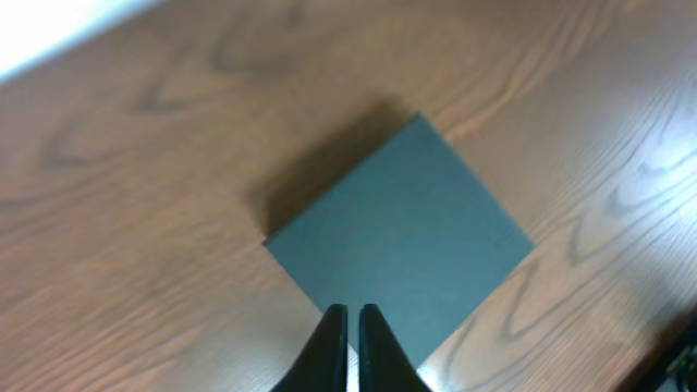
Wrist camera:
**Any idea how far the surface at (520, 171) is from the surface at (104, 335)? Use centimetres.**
~51.9 cm

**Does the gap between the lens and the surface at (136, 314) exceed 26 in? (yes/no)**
No

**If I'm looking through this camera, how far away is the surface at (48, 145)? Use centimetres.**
~37.6 cm

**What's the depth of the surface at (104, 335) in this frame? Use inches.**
~14.3 in

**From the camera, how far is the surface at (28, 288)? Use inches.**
~14.1 in

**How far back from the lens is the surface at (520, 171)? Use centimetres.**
~46.1 cm

